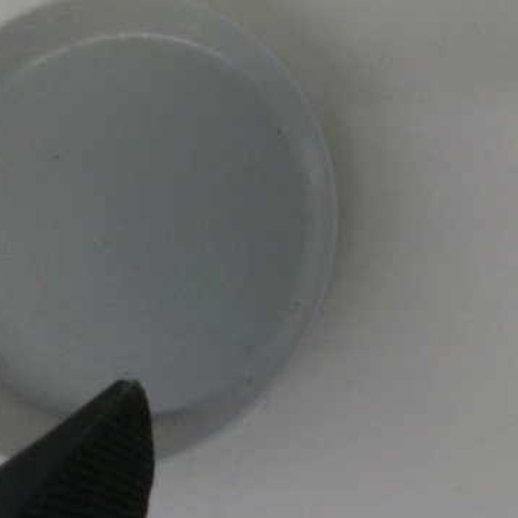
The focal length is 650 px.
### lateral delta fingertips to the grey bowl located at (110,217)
9.0 cm to the left

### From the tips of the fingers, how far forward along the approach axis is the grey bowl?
15.4 cm

